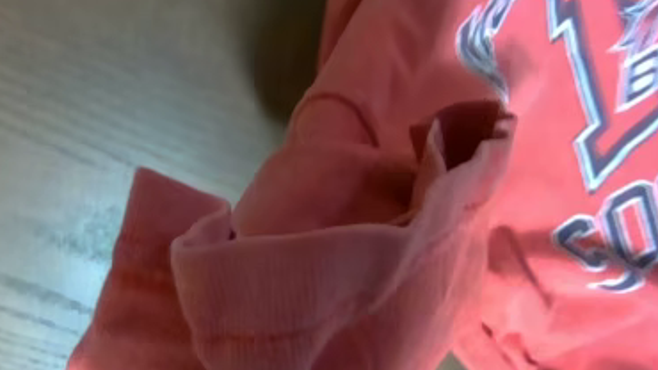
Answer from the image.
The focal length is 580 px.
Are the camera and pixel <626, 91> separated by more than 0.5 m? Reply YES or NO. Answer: NO
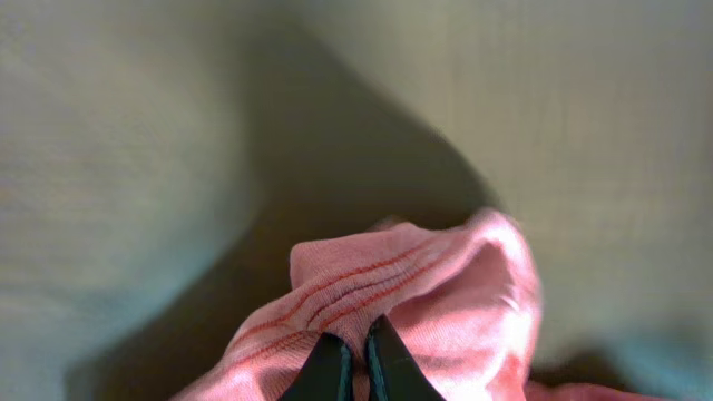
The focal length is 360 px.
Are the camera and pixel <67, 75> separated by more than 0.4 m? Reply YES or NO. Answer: NO
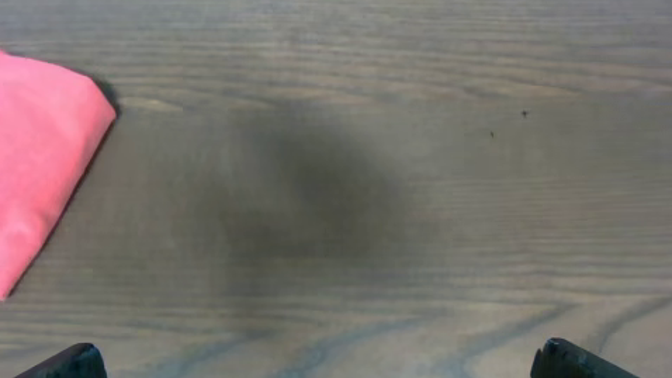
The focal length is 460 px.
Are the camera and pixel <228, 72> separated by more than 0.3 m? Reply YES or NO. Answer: YES
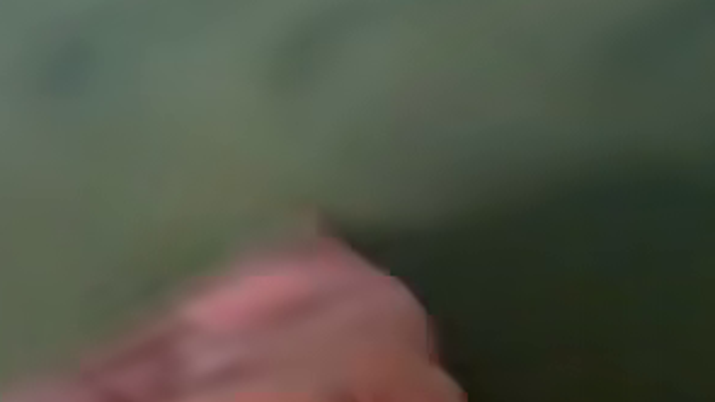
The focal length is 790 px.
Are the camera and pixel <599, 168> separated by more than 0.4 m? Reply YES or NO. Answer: NO
